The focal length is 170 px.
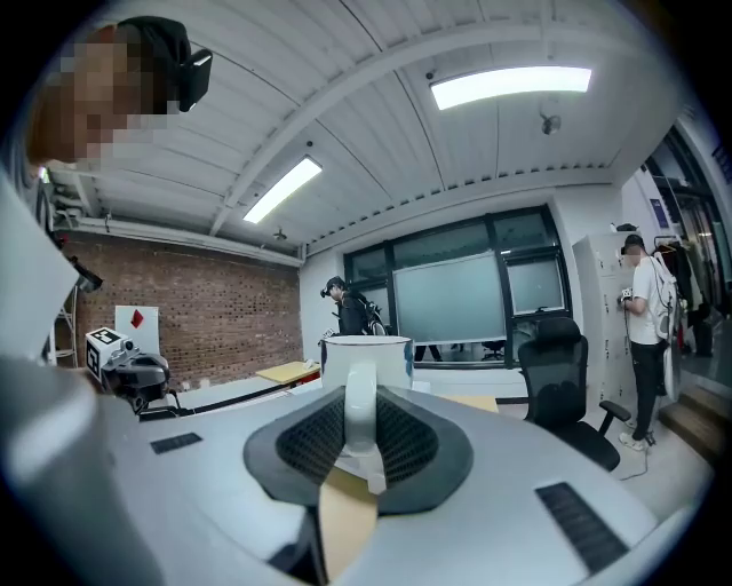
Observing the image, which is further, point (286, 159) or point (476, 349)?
point (476, 349)

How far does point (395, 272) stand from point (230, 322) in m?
2.93

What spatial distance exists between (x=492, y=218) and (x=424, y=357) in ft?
8.09

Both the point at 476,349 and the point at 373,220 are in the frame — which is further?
the point at 373,220

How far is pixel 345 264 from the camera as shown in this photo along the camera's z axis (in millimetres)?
3512

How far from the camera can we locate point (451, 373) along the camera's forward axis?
218.7 centimetres

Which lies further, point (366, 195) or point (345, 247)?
point (345, 247)

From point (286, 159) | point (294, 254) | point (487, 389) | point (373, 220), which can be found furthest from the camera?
point (294, 254)

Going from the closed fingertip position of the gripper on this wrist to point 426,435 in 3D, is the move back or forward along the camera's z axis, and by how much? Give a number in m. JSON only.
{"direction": "back", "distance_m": 0.044}

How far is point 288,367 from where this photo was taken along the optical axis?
198.8cm

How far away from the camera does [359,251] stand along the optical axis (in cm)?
336.2

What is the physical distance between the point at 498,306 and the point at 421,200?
1904mm

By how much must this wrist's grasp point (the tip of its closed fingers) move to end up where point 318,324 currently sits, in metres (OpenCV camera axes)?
(-0.887, 0.469, 3.349)

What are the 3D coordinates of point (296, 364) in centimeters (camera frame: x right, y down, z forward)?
(-87.1, 87.2, 214.8)

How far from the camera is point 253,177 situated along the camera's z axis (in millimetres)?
1371

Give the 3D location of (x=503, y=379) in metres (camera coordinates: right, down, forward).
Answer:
(1.846, 1.053, 1.781)

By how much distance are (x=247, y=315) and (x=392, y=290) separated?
2.60 m

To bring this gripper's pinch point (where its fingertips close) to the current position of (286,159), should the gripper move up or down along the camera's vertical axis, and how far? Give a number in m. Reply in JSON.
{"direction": "up", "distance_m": 1.496}

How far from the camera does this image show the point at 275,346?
3.10 metres

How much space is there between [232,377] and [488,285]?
4.25 metres

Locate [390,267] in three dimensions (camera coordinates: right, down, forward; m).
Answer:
(0.494, -0.555, 3.003)

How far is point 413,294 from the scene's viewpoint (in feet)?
9.20

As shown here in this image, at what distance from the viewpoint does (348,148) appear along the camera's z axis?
55.41 inches

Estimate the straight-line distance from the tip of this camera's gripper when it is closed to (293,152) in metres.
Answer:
2.08

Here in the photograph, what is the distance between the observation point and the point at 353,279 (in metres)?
3.47

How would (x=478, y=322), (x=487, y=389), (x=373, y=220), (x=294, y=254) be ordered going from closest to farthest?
(x=487, y=389), (x=478, y=322), (x=373, y=220), (x=294, y=254)

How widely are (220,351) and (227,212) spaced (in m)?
2.09
